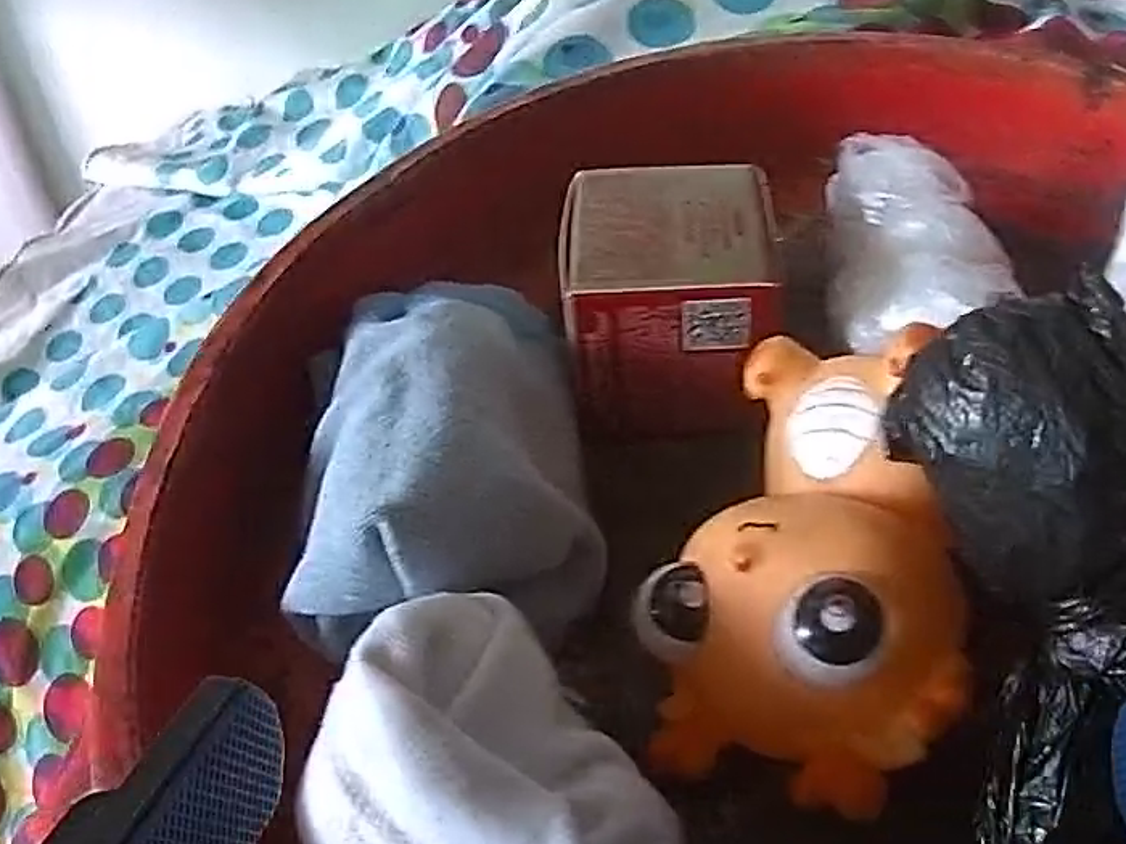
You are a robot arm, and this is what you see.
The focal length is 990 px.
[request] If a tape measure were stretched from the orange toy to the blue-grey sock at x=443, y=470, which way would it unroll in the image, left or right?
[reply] Left.
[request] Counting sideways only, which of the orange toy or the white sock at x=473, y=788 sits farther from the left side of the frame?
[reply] The orange toy.
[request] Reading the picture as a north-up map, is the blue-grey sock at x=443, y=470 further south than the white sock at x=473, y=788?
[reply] No.
